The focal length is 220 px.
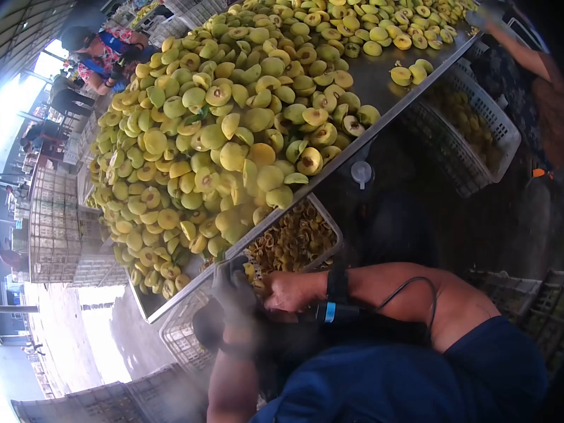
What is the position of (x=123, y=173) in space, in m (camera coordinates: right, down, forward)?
(-0.443, -0.115, 0.487)

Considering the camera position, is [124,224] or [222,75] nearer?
[222,75]

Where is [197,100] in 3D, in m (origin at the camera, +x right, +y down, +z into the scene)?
(-0.185, -0.253, 0.416)

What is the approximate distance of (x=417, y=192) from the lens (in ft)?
2.510

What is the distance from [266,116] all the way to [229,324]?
1.427ft

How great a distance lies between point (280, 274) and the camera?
371 millimetres

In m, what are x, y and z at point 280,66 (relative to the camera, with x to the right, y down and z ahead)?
(0.005, -0.355, 0.444)

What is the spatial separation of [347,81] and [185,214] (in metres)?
0.577

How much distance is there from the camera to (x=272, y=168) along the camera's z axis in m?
0.428

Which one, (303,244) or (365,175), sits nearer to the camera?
(365,175)

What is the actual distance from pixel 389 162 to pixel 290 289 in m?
0.704

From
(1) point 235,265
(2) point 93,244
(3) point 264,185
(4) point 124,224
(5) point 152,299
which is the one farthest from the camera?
(2) point 93,244

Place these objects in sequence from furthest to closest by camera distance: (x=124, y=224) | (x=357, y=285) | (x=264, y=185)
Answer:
(x=124, y=224) > (x=264, y=185) > (x=357, y=285)

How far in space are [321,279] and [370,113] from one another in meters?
0.395

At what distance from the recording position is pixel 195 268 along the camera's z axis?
0.568 meters

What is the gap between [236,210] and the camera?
520 mm

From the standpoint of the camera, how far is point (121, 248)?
626mm

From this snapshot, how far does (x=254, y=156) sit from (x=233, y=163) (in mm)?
48

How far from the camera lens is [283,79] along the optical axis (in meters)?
0.456

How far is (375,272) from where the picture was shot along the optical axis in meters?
0.319

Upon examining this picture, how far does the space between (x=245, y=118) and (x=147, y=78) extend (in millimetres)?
378

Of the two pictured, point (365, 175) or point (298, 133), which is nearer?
point (298, 133)

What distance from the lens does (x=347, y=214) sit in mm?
804
